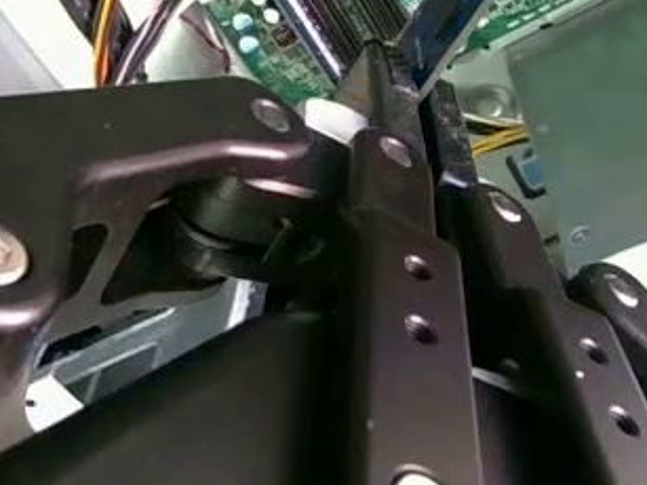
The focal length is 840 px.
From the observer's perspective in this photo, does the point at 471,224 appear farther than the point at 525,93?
No

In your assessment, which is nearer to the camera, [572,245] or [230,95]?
[230,95]

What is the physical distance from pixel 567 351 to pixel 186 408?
4.3 centimetres

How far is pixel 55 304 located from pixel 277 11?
0.26m

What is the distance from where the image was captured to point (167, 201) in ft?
0.35

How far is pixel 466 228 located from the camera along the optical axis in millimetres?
119

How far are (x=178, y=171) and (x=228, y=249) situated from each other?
1.6 cm

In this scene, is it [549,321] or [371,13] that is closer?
[549,321]

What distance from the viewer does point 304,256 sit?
0.11 meters

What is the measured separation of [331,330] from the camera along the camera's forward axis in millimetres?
89

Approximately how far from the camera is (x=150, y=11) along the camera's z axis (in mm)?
286

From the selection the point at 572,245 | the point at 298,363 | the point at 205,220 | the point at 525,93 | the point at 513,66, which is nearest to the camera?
the point at 298,363

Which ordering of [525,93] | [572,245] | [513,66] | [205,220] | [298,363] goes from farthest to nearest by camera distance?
[513,66]
[525,93]
[572,245]
[205,220]
[298,363]

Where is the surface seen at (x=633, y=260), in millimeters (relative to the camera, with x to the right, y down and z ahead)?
(80, 4, 215)

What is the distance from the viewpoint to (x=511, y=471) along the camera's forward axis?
0.08 m

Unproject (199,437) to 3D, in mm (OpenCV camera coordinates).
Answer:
(-10, 16, 72)

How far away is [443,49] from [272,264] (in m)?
0.06

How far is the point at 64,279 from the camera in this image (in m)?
0.08

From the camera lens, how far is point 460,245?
118 mm

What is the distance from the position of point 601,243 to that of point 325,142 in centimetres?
12.4

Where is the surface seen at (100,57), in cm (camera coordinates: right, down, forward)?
(-7.7, -6.4, 28.5)

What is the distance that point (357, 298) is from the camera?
3.40 inches

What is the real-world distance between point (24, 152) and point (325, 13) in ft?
0.83
